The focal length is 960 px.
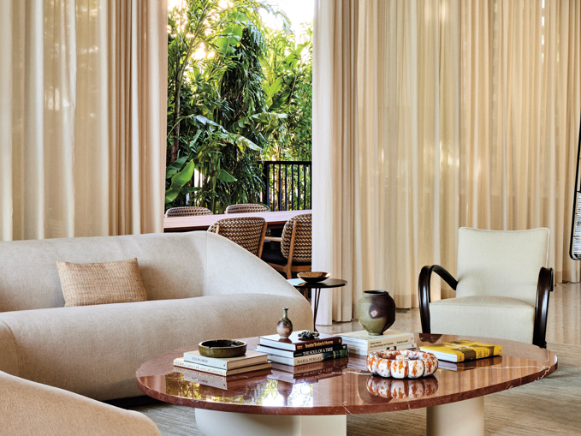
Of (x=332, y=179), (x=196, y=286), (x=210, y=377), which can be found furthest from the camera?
(x=332, y=179)

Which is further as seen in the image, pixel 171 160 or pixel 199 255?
pixel 171 160

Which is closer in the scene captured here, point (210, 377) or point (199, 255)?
point (210, 377)

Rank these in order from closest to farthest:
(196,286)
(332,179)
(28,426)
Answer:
(28,426), (196,286), (332,179)

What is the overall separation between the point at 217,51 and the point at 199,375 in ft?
26.7

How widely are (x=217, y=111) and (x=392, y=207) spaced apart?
4.34 m

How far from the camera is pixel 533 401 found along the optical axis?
473 centimetres

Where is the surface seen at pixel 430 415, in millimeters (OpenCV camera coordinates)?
(582, 814, 4005)

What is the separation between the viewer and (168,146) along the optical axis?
11197 mm

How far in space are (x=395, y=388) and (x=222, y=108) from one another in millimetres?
8066

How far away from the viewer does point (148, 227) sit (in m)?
5.98

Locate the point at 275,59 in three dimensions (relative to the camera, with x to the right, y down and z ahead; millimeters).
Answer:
(-187, -1955, 11824)

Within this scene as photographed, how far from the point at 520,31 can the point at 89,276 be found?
516 cm

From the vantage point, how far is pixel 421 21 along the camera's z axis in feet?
25.1

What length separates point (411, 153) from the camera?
25.0 feet

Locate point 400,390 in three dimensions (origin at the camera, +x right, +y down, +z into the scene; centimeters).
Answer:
(39, 61, 343)

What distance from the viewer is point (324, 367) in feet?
12.5

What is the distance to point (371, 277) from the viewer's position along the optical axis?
7.24 m

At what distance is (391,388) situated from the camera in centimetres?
346

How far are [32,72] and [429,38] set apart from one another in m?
3.49

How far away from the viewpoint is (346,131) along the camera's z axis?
7.03 meters

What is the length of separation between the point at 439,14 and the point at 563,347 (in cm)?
309

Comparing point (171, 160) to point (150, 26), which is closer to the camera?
point (150, 26)
